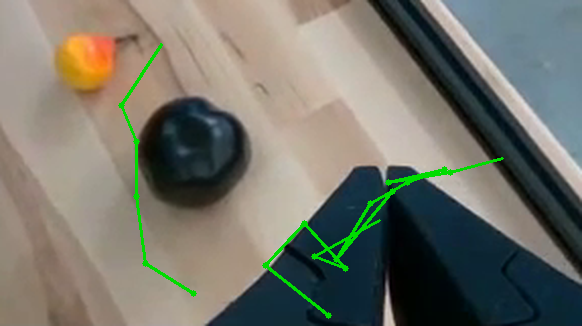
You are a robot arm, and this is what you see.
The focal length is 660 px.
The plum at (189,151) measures six centimetres across.
